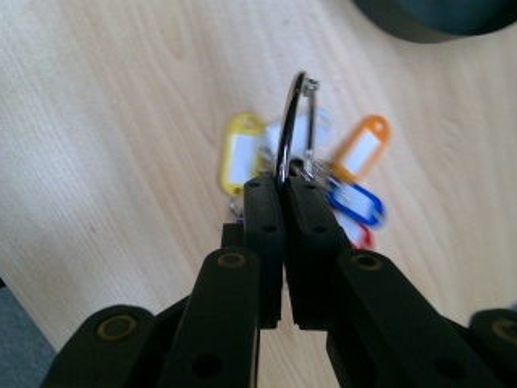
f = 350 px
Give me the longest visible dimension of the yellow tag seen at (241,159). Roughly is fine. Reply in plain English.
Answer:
The true length of the yellow tag seen at (241,159), not its pixel size, is 5 cm.
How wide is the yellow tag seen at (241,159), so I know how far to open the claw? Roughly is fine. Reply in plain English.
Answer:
The yellow tag seen at (241,159) has a width of 2 cm.
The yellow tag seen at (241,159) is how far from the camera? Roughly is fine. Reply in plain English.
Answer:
In this image, the depth of the yellow tag seen at (241,159) is roughly 20 cm.
